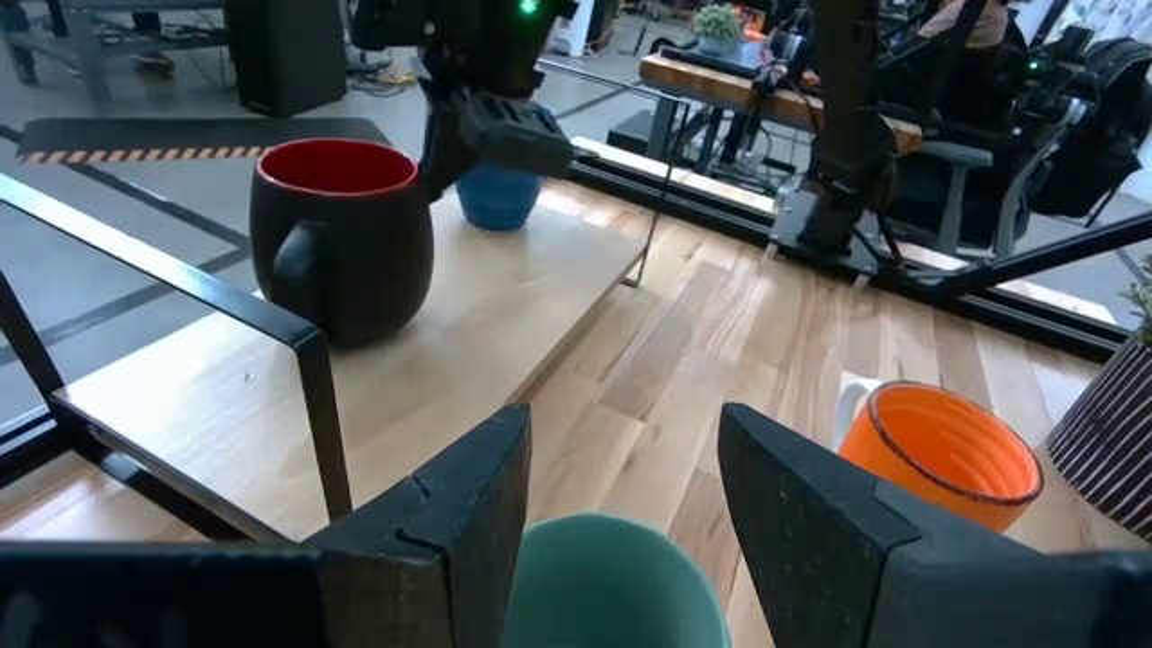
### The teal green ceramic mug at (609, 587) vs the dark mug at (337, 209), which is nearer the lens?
the teal green ceramic mug

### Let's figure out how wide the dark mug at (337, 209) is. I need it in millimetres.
about 97 millimetres

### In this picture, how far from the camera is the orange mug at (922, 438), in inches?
about 13.4 inches

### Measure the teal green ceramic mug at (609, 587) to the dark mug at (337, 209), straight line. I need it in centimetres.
about 22.7 centimetres

